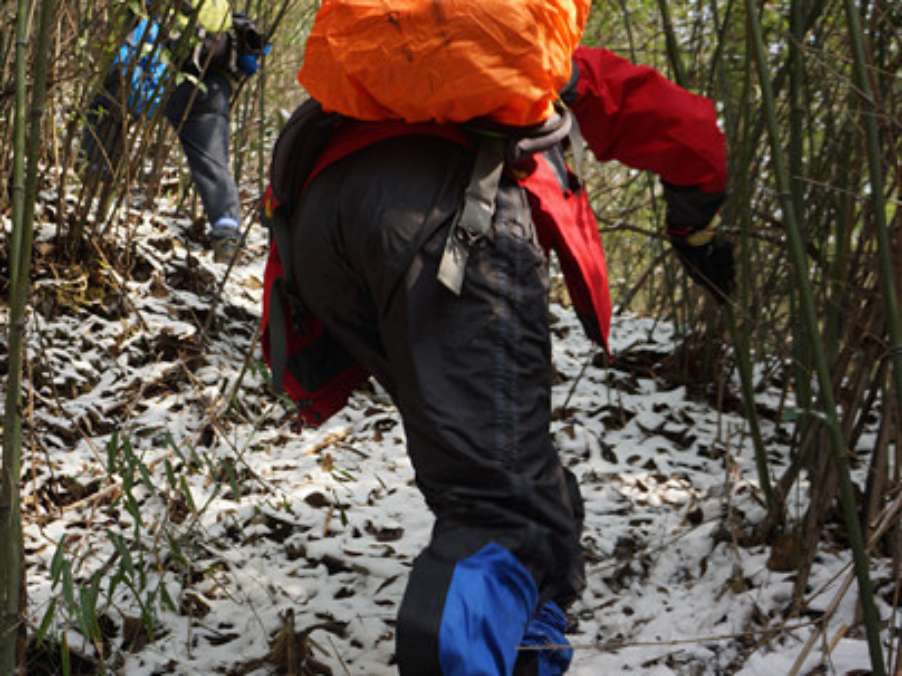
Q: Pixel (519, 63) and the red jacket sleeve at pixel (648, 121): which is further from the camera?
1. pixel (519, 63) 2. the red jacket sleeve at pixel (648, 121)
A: 2.
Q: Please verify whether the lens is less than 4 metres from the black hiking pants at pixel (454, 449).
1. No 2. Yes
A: 2.
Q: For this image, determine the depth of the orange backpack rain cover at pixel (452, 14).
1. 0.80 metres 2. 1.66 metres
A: 2.
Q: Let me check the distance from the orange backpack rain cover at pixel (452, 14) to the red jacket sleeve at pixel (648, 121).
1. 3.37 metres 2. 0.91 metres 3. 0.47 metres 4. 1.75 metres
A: 3.
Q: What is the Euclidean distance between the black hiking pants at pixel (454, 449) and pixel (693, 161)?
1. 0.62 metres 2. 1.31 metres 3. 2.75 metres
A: 1.
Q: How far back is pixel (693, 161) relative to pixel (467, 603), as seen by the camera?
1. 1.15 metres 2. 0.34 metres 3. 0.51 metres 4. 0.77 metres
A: 2.
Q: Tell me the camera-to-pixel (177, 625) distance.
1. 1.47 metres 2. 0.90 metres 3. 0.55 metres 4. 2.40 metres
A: 4.
